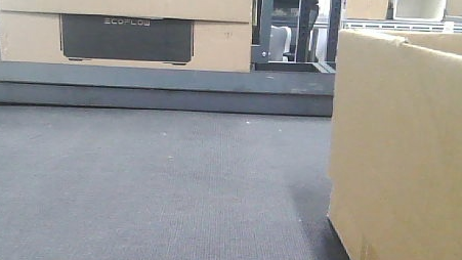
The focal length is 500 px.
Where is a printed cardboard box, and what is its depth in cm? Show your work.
Position in the image: (125, 22)
Endpoints: (0, 23), (251, 23)
Apparent size = 251 - 0 = 251 px
Real size ≈ 50.5 cm
Depth = focal length * real size / apparent size = 500 * 50.5 / 251 = 100.6 cm
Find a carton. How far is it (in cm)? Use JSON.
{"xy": [421, 202], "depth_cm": 28.5}
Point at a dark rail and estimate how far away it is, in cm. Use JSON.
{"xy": [125, 83], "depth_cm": 99.9}
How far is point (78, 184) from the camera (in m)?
0.613
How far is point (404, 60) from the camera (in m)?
0.309
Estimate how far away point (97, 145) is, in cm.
77.2
